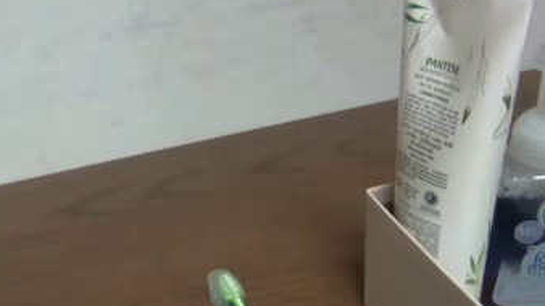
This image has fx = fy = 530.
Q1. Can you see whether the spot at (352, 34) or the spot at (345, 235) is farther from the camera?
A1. the spot at (352, 34)

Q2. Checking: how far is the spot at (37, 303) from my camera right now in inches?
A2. 15.1 in

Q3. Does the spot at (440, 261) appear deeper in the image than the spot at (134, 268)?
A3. no

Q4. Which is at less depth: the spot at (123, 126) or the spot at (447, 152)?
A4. the spot at (447, 152)

